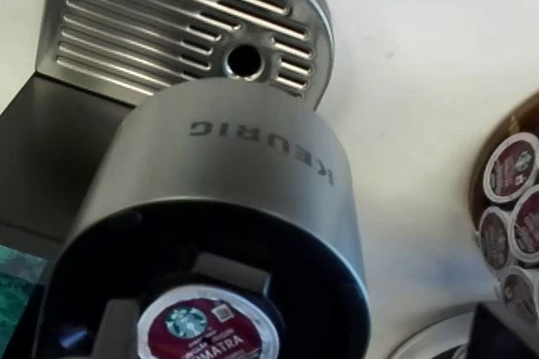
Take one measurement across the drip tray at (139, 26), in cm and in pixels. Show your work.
Actual size ≈ 19.5 cm
Edge pixels: (41, 29), (331, 31)
Size in the image = √((331 - 41)² + (31 - 29)²) = 290 px
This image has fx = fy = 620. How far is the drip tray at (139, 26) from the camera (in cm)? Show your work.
Depth = focal length × actual size / size in the image = 620 × 19.5 / 290 = 41.7 cm
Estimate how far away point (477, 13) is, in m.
0.42
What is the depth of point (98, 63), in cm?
43.4
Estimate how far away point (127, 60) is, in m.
0.43
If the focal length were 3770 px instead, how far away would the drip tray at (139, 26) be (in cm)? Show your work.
Depth = focal length × actual size / size in the image = 3770 × 19.5 / 290 = 253.5 cm
